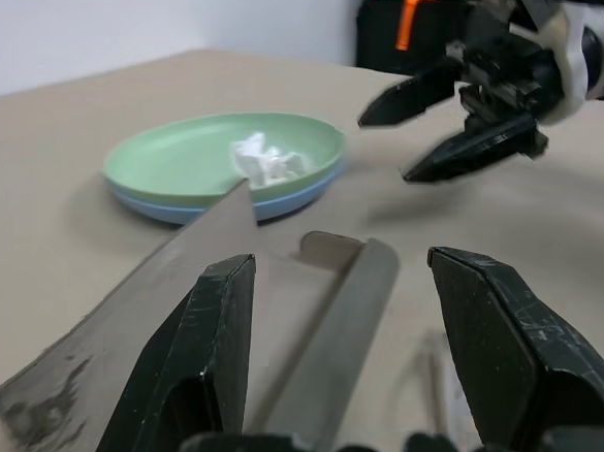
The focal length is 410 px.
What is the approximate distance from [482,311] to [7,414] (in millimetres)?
117

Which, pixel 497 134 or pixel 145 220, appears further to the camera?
pixel 145 220

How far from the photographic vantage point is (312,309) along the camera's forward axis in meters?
0.208

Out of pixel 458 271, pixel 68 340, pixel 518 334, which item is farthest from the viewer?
pixel 68 340

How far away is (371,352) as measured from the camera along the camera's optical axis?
18.7cm

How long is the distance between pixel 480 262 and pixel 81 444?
0.136 metres

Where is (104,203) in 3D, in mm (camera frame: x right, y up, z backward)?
(-145, 16, -298)

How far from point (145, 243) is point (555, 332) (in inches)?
9.31

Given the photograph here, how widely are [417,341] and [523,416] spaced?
13.2cm

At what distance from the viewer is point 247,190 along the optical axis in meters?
0.227

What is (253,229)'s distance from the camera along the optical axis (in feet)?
0.792

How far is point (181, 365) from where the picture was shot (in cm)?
6.2

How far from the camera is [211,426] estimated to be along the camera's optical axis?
6.5cm

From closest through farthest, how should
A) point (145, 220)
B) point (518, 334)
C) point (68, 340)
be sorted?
1. point (518, 334)
2. point (68, 340)
3. point (145, 220)

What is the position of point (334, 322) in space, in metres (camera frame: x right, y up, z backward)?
(0.013, -0.039, -0.166)

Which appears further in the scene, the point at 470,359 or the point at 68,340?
the point at 68,340

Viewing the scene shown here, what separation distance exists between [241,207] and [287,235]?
0.165 ft

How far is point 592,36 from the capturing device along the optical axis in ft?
0.735

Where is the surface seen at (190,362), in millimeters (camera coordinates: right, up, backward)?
(-17, -21, -62)

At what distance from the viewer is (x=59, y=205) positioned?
297 mm

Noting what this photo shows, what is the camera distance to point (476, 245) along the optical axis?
255mm

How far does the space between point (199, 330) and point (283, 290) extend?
15.2 cm

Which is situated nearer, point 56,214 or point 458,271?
point 458,271
